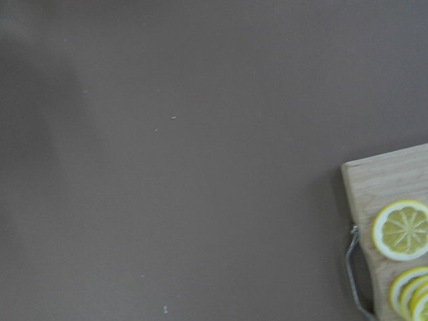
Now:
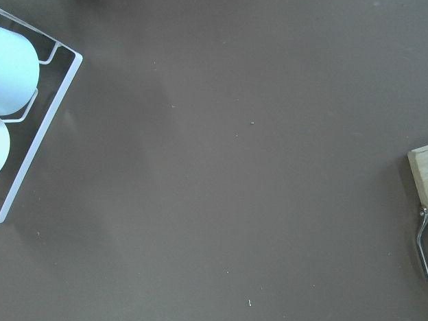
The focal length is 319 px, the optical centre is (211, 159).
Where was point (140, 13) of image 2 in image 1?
out of view
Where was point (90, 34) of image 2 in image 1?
out of view
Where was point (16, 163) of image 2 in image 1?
out of view
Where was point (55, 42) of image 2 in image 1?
out of view
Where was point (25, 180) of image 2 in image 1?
out of view
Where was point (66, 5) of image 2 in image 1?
out of view
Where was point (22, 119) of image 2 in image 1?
out of view
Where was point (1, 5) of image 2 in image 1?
out of view
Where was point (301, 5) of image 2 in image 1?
out of view
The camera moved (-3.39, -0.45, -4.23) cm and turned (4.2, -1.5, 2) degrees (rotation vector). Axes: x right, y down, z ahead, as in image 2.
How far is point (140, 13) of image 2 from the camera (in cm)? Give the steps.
Match in image 1: out of view, so can't triangulate
Depth: about 33.2 cm
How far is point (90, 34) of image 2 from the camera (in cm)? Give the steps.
Match in image 1: out of view, so can't triangulate
Depth: about 33.8 cm
